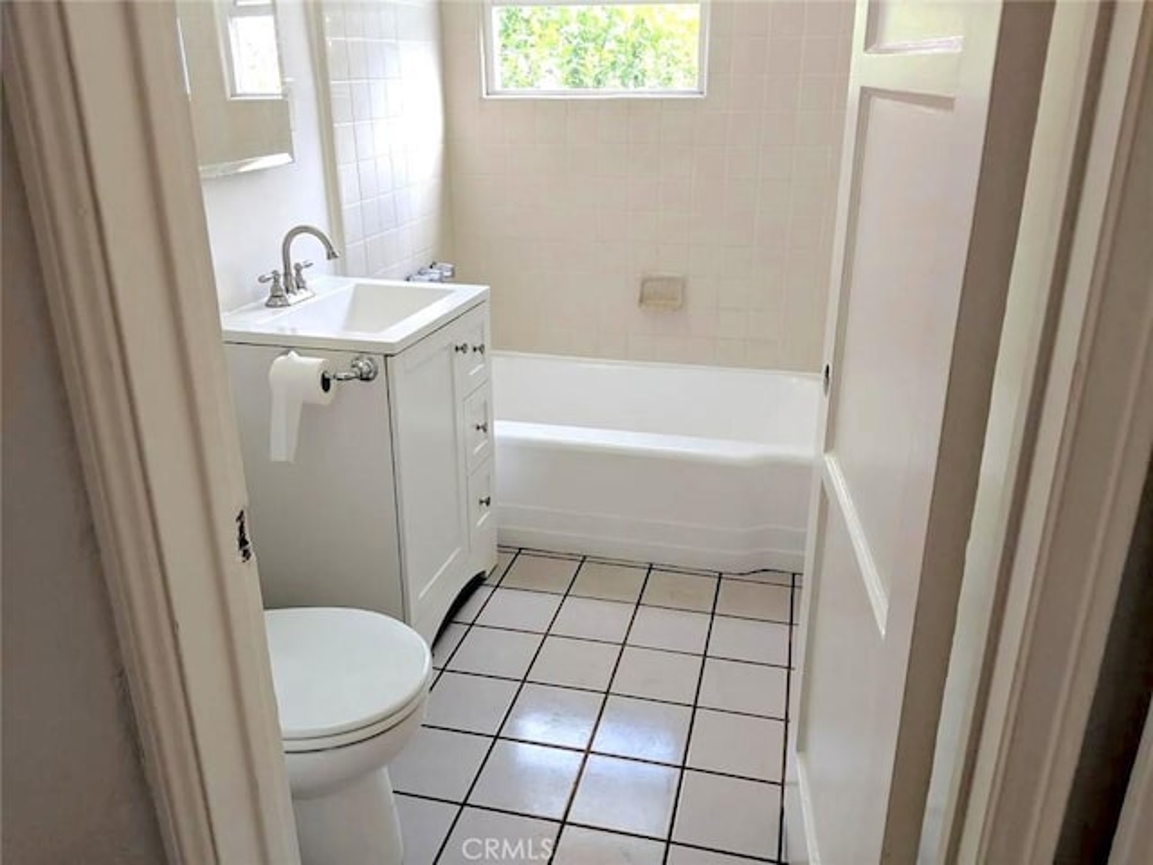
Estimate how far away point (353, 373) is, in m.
2.057
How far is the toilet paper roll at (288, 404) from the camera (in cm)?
199.6
